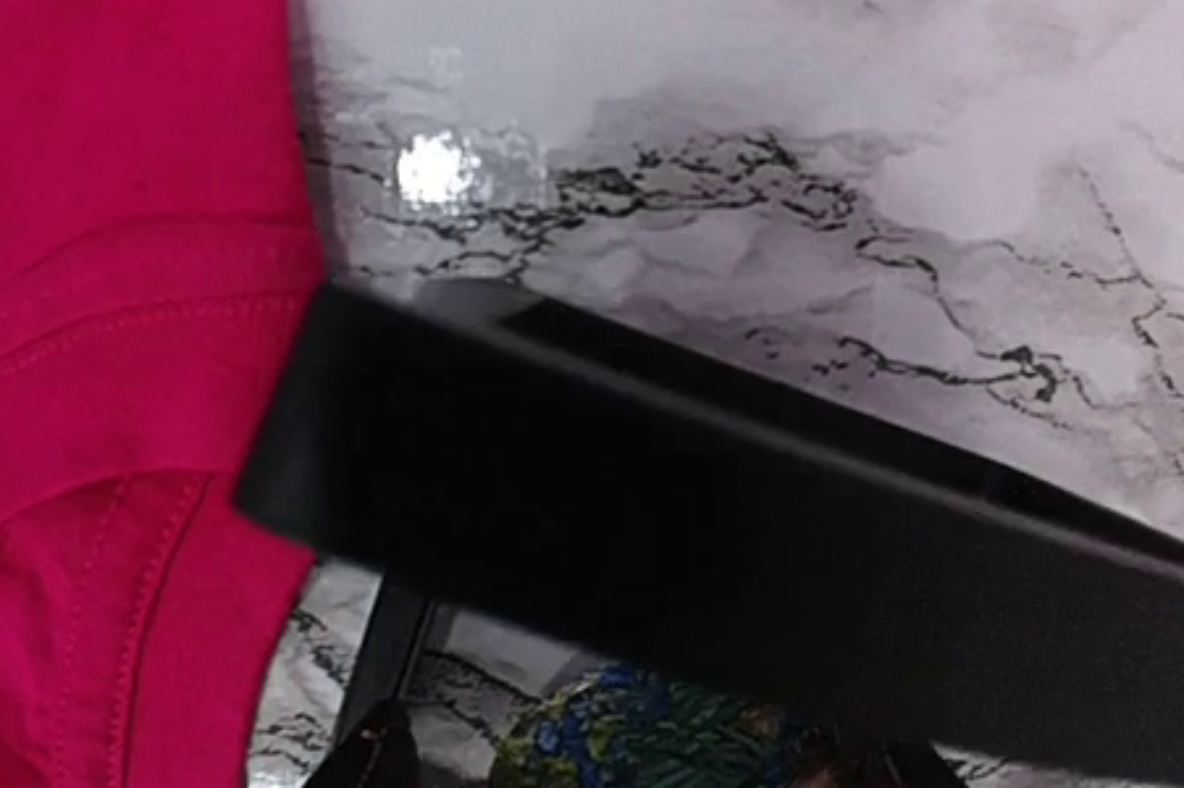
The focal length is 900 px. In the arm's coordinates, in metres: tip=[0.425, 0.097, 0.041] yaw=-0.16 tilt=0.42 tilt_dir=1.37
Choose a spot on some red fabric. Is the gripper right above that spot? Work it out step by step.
Red fabric: at (48, 256)
Going straight down, the gripper lands at: (626, 741)
Offset right in the image ≈ -0.073 m
Offset up in the image ≈ 0.057 m
Image right, in the arm's axes = (cos(yaw), sin(yaw)) = (cos(-0.16), sin(-0.16)) = (0.987, -0.159)
Image up, in the arm's axes = (-sin(yaw), cos(yaw)) = (0.159, 0.987)
Move = offset right × image right + offset up × image up = -0.073 × (0.987, -0.159) + 0.057 × (0.159, 0.987) = (-0.063, 0.068) m
New position = tip + move = (0.425, 0.097) + (-0.063, 0.068) = (0.362, 0.165) m
Length of the move = √((-0.063)² + 0.068²) = 0.093 m
Lined up (within 0.02 m)? 0.093 ≥ 0.02, so no
